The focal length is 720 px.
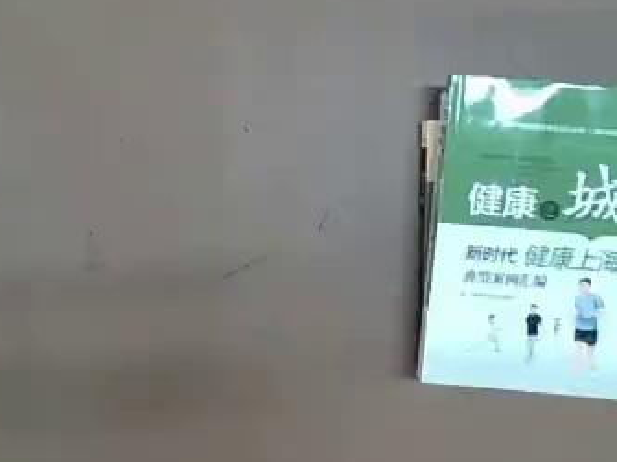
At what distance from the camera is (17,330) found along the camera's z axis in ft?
1.93

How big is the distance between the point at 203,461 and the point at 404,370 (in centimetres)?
18.8

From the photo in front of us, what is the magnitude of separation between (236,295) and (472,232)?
19.6 cm

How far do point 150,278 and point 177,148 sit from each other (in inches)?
4.36

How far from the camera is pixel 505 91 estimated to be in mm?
553

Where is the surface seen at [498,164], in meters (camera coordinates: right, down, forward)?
(0.144, -0.050, 0.554)

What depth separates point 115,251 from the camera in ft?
1.92

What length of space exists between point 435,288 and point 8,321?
1.162ft

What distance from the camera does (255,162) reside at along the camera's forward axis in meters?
0.59

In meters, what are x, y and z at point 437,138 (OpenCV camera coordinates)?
(0.102, -0.073, 0.576)

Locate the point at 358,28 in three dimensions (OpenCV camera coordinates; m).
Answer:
(0.039, -0.163, 0.582)

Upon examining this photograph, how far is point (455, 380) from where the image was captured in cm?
56.6

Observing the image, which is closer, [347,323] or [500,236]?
[500,236]

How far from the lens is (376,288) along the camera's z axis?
0.60 metres

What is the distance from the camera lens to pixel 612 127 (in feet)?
1.81

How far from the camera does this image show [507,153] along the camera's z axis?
55.4cm

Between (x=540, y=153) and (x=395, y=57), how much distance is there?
5.40 inches

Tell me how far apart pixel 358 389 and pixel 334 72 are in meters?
0.26

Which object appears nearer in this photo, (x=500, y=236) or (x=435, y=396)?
(x=500, y=236)

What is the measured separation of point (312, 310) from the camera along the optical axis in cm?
59.5
